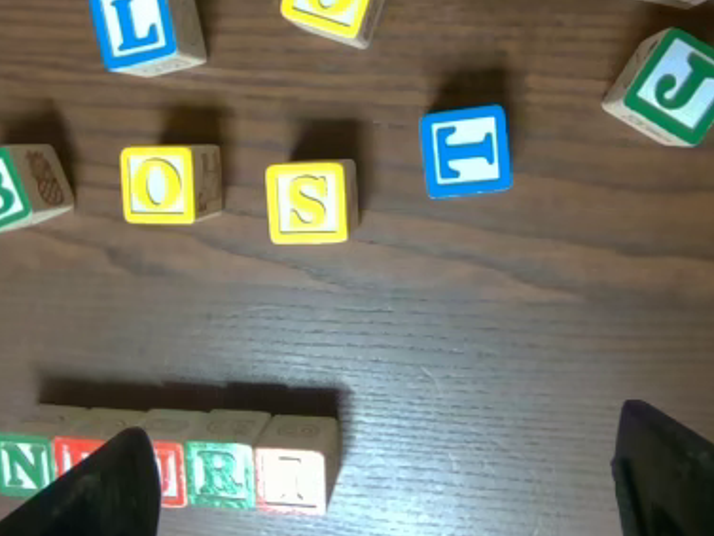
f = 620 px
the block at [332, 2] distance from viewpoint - 21.7 centimeters.
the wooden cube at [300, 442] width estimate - 3.4 centimeters.
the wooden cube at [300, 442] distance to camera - 25.6 centimeters.
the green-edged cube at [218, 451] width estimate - 2.9 centimeters.
